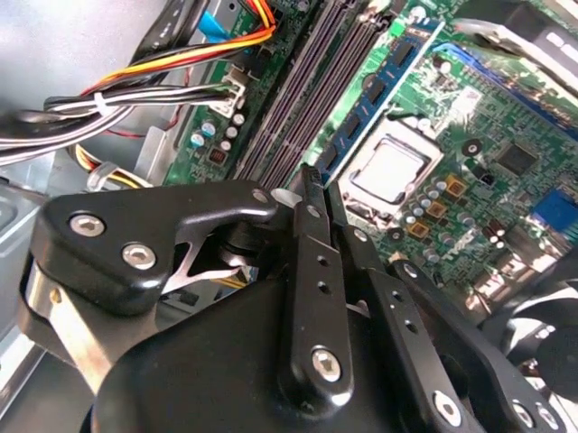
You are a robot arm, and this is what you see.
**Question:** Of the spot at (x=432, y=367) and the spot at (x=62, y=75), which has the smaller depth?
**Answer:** the spot at (x=432, y=367)

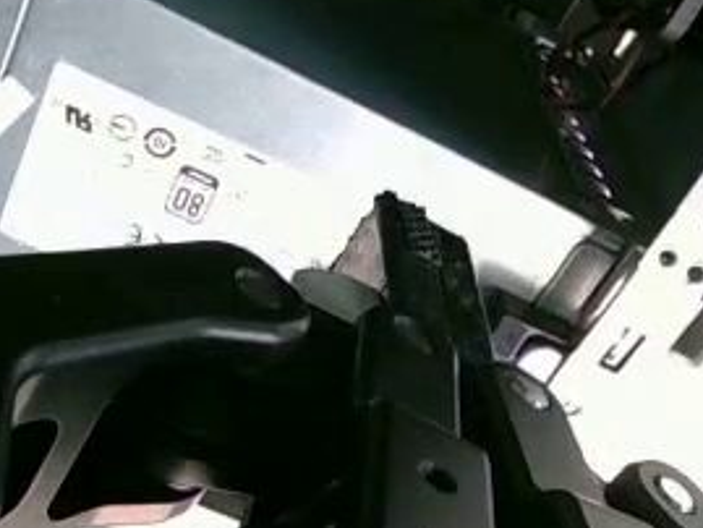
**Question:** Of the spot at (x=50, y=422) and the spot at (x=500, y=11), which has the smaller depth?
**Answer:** the spot at (x=50, y=422)

